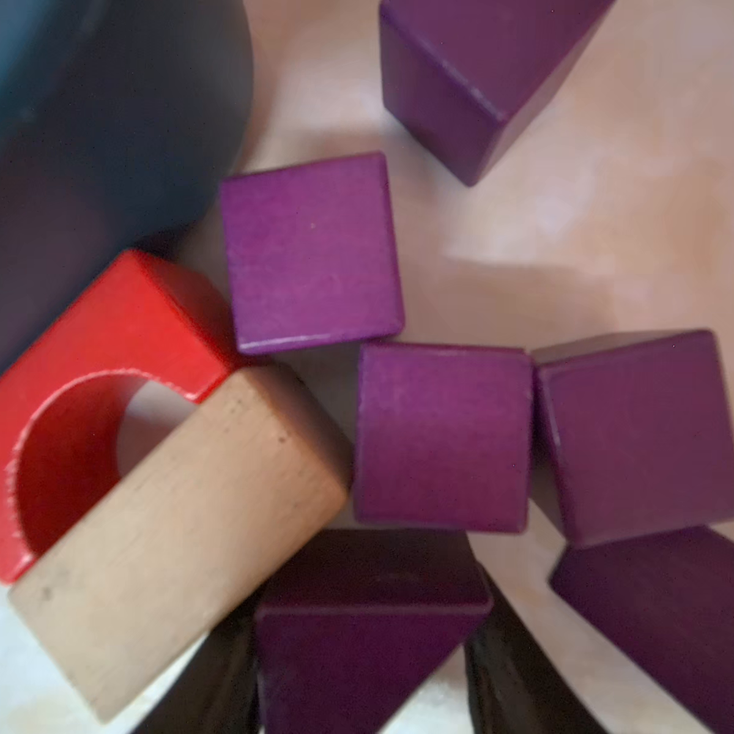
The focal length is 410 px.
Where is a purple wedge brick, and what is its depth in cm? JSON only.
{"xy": [369, 579], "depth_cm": 8.0}
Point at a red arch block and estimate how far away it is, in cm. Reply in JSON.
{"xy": [77, 406], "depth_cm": 8.2}
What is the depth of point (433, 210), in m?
0.098
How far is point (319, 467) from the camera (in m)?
0.071
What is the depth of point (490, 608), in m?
0.074
